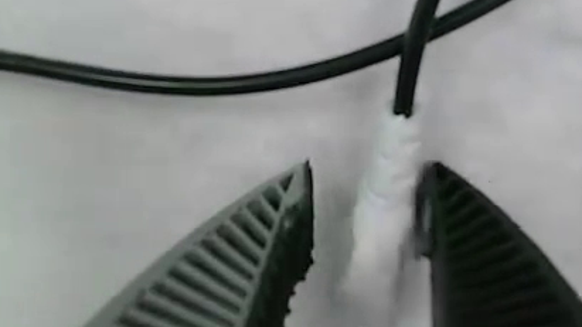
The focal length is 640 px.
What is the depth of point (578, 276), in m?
0.131
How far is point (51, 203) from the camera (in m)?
0.138
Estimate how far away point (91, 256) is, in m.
0.142
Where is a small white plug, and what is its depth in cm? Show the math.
Pixel: (385, 200)
Endpoints: (353, 229), (408, 239)
Span in pixels = √((408 − 353)² + (239 − 229)²) = 56 px
True span ≈ 1.1 cm
Distance = focal length × true span ÷ span in pixels = 640 × 1.1 ÷ 56 = 12.6 cm
